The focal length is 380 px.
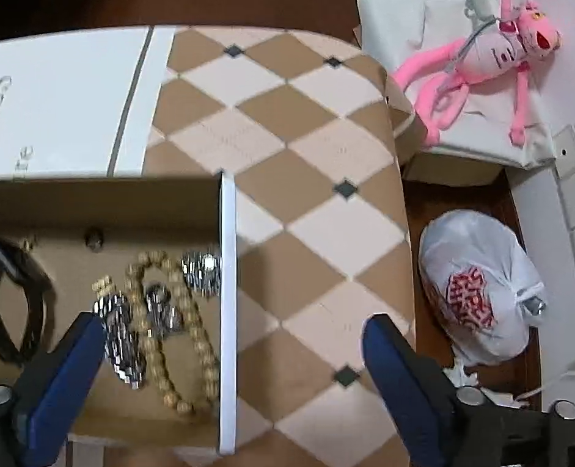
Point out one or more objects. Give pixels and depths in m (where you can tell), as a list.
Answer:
- open cardboard box (228, 290): 0.149 m
- wooden bead bracelet (173, 351)
- pink plush toy (479, 58): 0.600 m
- small ring (93, 238)
- table (296, 181): 0.250 m
- white plastic bag (473, 290): 0.539 m

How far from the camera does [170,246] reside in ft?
0.72

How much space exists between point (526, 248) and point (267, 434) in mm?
721

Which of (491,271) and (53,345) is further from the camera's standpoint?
(491,271)

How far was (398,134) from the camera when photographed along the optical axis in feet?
1.24

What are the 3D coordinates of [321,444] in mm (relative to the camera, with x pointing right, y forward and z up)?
(24, 197, -123)

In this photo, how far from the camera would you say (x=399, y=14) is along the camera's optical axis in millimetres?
698

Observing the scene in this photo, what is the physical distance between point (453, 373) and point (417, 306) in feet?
0.51

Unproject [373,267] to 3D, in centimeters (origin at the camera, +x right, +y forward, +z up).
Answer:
(5.6, 23.7, -2.2)

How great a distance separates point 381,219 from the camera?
0.818 feet

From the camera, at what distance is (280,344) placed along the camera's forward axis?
0.21 m

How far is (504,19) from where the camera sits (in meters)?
0.54

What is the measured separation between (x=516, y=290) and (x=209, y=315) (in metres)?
0.56

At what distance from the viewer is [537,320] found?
0.56 m

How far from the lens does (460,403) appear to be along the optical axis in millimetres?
74

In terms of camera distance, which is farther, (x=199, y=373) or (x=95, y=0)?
(x=95, y=0)

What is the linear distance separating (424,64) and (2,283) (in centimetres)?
72.7
